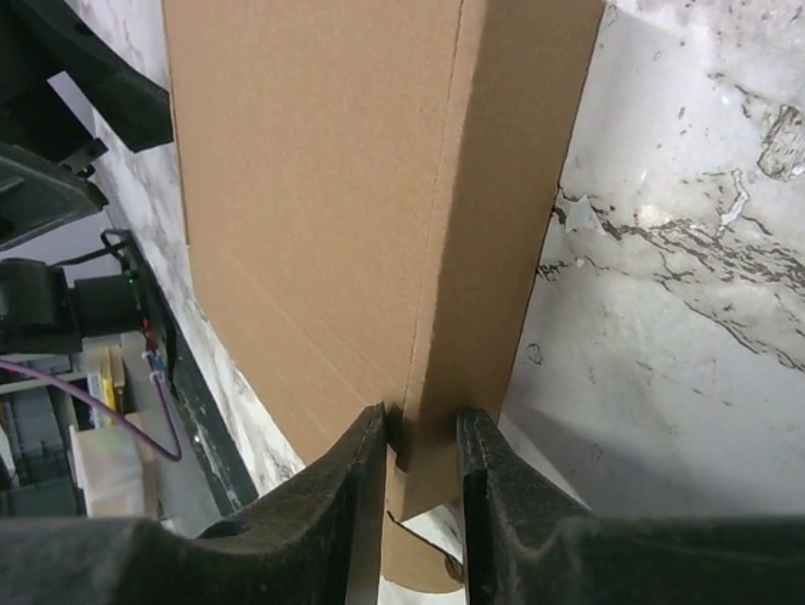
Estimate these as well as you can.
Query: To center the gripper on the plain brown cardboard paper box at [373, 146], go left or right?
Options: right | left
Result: left
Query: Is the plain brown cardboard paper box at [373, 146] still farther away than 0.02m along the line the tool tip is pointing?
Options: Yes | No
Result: Yes
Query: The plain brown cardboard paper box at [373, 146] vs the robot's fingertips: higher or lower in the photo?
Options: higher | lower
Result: higher
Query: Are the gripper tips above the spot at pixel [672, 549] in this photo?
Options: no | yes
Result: yes
